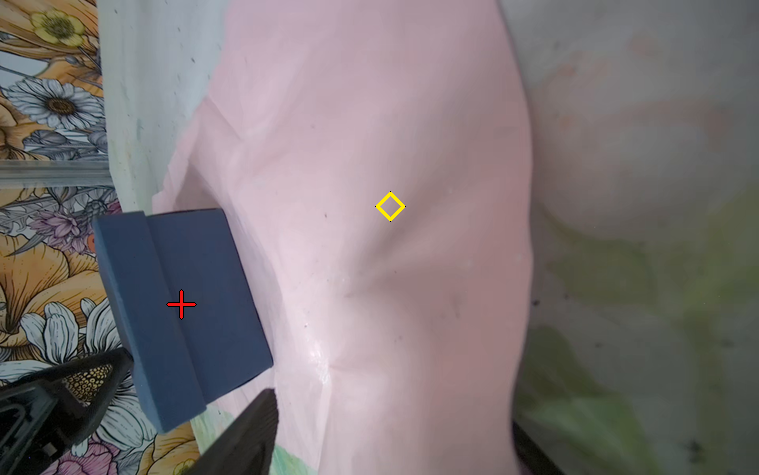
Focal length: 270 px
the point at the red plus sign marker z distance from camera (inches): 7
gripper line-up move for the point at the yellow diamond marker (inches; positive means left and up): (0, 2)
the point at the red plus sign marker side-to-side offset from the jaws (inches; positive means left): 5
